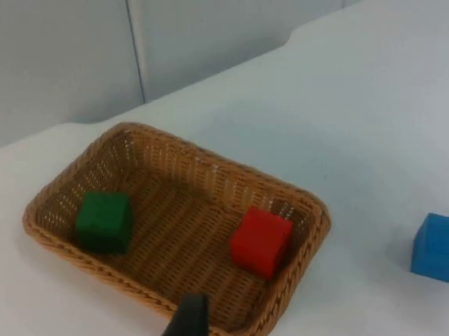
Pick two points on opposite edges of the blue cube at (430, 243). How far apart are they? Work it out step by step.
Real size: about 6.8 cm
Edges: (430, 214), (430, 276)
Size in pixels = 276 - 214 = 62 px
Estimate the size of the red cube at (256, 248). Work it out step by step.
Real size: about 6.5 cm
Edges: (247, 269), (272, 214)
Size in pixels = sqrt((272 - 247)^2 + (269 - 214)^2) = 60 px
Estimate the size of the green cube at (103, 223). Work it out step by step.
Real size: about 6.7 cm
Edges: (103, 193), (103, 253)
Size in pixels = 253 - 193 = 60 px
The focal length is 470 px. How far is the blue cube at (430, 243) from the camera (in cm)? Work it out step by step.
Distance = focal length * real size / size in pixels = 470 * 6.8 / 62 = 51.5 cm
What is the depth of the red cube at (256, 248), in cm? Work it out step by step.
Distance = focal length * real size / size in pixels = 470 * 6.5 / 60 = 50.9 cm
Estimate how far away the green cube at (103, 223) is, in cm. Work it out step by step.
Distance = focal length * real size / size in pixels = 470 * 6.7 / 60 = 52.5 cm
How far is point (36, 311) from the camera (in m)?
0.508
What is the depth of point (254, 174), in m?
0.533
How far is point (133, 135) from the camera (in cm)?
58.9
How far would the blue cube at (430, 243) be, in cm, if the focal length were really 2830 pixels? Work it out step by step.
Distance = focal length * real size / size in pixels = 2830 * 6.8 / 62 = 310.4 cm
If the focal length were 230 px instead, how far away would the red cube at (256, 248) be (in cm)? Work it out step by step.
Distance = focal length * real size / size in pixels = 230 * 6.5 / 60 = 24.9 cm
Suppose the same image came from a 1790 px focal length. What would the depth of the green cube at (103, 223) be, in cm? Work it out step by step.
Distance = focal length * real size / size in pixels = 1790 * 6.7 / 60 = 199.9 cm
